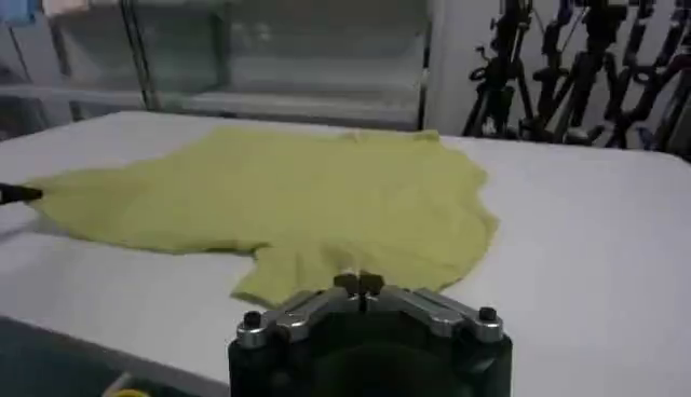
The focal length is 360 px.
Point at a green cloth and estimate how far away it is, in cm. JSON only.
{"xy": [356, 202], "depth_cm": 44.6}
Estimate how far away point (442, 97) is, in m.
1.53
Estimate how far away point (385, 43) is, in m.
1.42
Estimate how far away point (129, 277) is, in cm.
32.3
